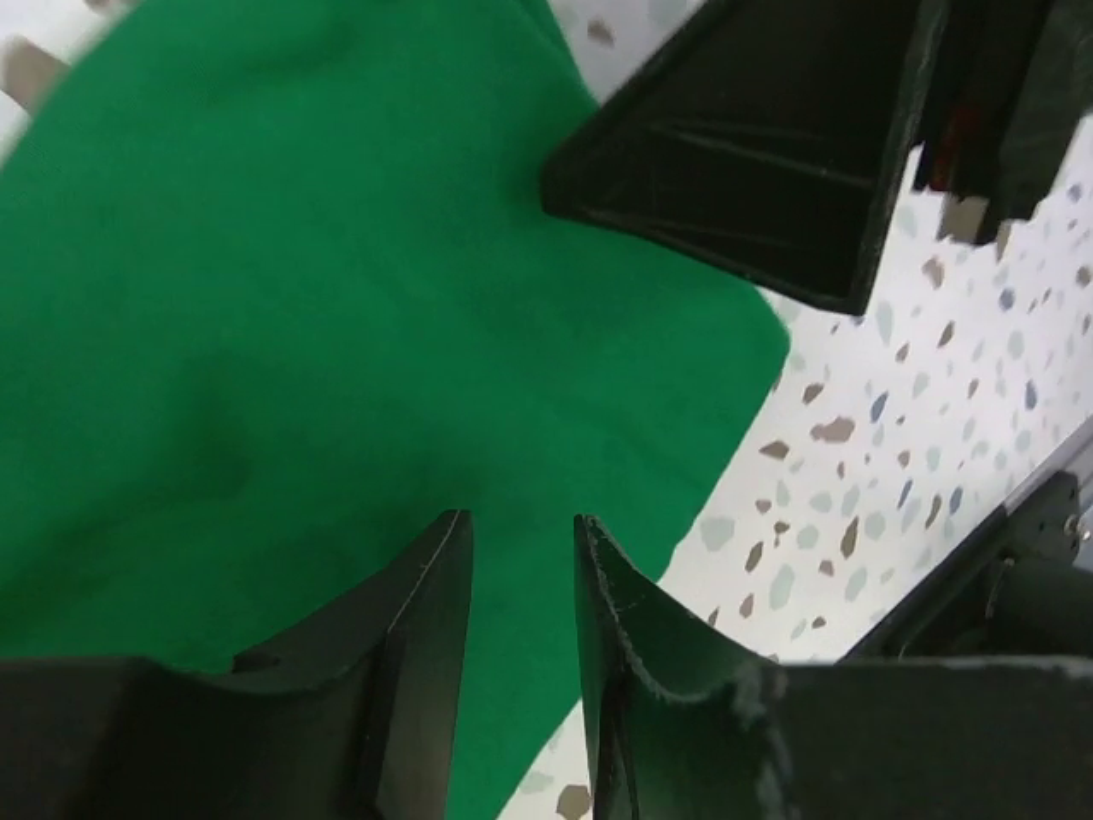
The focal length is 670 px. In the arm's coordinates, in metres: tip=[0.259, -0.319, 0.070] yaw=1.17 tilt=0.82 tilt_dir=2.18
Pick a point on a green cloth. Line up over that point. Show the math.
Green cloth: pixel (298, 308)
Spot straight below the gripper: (447, 478)
Gap right in the picture ≈ -0.038 m
Gap up in the picture ≈ 0.047 m
Picture right, in the arm's axes = (cos(yaw), sin(yaw)) = (cos(1.17), sin(1.17)) = (0.390, 0.921)
Picture up, in the arm's axes = (-sin(yaw), cos(yaw)) = (-0.921, 0.390)
Move = gap right × picture right + gap up × picture up = -0.038 × (0.390, 0.921) + 0.047 × (-0.921, 0.390) = (-0.058, -0.017) m
Goal = tip + move = (0.259, -0.319) + (-0.058, -0.017) = (0.201, -0.336) m
Length of the move = √((-0.058)² + (-0.017)²) = 0.060 m
Lined up before the move (within 0.02 m)? 0.060 ≥ 0.02, so no
